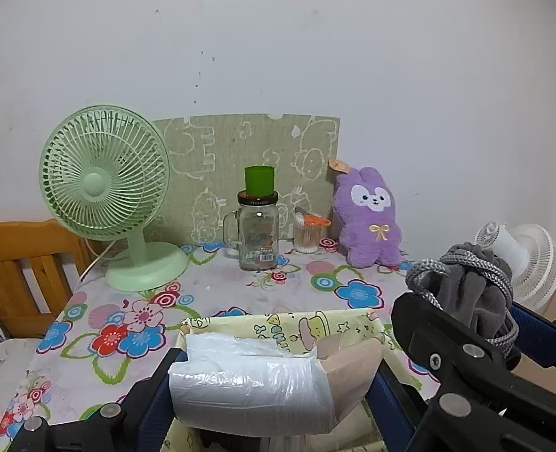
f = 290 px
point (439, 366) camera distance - 6.7 centimetres
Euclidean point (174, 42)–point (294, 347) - 59.6 centimetres
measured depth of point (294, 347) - 27.6 centimetres
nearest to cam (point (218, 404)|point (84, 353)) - point (218, 404)
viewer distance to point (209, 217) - 63.9 centimetres
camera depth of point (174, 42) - 48.5 centimetres
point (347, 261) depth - 57.2 centimetres
